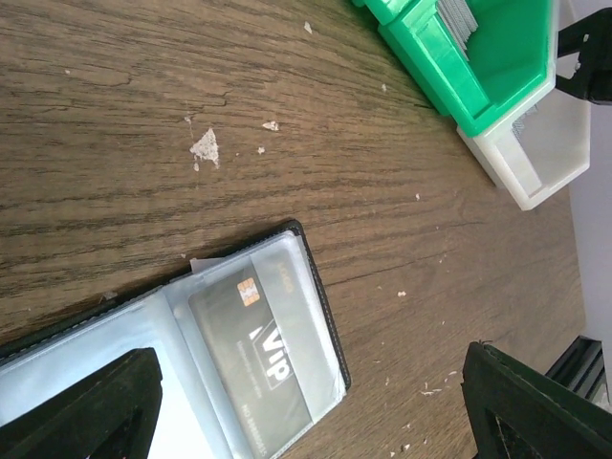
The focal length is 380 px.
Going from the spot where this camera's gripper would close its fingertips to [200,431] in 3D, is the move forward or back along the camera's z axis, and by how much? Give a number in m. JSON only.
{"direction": "forward", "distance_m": 0.058}

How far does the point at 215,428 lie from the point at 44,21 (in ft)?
0.56

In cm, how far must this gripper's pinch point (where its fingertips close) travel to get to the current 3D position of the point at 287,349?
8.8

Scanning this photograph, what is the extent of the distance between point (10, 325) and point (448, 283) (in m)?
0.29

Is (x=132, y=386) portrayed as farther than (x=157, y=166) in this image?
No

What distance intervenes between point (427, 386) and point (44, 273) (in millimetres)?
257

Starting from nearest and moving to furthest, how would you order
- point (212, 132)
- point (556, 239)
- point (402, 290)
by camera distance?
1. point (212, 132)
2. point (402, 290)
3. point (556, 239)

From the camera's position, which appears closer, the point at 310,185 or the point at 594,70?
the point at 310,185

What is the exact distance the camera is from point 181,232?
0.16 meters

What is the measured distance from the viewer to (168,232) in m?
0.16

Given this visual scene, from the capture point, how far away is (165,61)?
166mm

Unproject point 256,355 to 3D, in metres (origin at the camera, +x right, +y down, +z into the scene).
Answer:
(-0.024, 0.055, 0.169)

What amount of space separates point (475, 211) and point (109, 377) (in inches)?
13.81

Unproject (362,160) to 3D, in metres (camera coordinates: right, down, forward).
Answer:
(0.036, -0.049, 0.253)

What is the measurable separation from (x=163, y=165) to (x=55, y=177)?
0.134 feet

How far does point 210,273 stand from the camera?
0.522ft

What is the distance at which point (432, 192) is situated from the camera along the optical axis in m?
0.31

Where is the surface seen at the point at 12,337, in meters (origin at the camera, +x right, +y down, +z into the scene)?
(-0.098, 0.035, 0.123)

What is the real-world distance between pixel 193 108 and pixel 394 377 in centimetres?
20.8

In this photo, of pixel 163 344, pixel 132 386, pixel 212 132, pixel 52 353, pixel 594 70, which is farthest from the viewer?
pixel 594 70

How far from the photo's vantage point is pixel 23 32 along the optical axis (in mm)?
132

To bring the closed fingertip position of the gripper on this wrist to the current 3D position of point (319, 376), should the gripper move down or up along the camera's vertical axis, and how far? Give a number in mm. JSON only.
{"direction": "down", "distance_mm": 39}

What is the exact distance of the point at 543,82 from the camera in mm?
282

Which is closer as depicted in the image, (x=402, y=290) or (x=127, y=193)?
(x=127, y=193)

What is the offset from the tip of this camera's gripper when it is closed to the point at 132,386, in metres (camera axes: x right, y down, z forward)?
(-0.039, -0.001, -0.014)

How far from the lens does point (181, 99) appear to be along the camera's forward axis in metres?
0.17

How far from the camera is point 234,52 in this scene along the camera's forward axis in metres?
0.19
